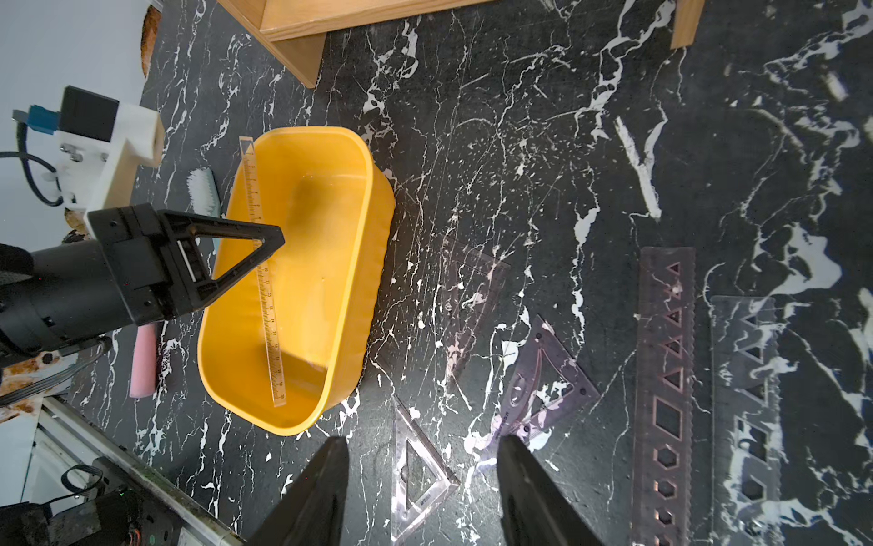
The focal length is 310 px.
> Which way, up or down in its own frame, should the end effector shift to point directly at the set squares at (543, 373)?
Move down.
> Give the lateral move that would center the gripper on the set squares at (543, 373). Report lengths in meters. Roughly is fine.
Maybe 0.09 meters right.
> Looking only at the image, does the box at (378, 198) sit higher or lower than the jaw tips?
The box at (378, 198) is higher in the image.
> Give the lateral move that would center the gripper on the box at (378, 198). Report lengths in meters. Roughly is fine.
Maybe 0.04 meters left.
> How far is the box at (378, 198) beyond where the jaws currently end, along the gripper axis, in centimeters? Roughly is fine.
It's 20 centimeters.
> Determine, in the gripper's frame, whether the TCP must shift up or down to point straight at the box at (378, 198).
The gripper should go up.
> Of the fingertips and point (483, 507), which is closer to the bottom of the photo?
Point (483, 507) is closer to the bottom edge than the fingertips.
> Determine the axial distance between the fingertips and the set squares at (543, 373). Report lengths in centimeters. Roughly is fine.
Roughly 12 centimeters ahead of the tips.
